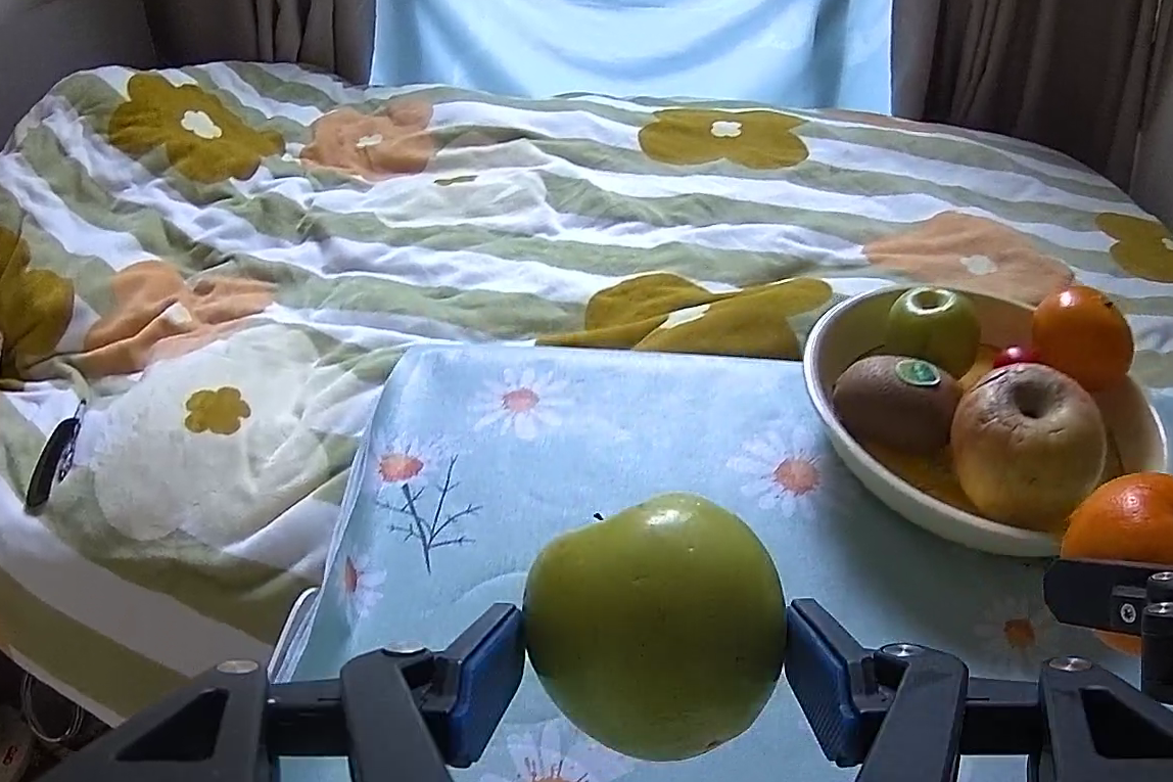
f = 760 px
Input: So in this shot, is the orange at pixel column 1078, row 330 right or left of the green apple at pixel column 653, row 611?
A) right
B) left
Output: A)
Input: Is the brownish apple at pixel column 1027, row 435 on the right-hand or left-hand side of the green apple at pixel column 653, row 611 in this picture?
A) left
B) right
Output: B)
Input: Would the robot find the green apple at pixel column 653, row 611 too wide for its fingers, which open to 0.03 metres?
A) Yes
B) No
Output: A)
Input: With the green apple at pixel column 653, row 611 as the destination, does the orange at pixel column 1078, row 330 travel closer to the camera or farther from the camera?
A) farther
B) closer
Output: B)
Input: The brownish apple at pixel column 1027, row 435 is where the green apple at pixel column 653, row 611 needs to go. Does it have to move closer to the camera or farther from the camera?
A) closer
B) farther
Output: B)
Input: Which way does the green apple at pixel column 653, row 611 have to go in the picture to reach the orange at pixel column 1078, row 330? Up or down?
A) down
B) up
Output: B)
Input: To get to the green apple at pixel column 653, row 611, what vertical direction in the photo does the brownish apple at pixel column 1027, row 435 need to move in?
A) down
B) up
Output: A)
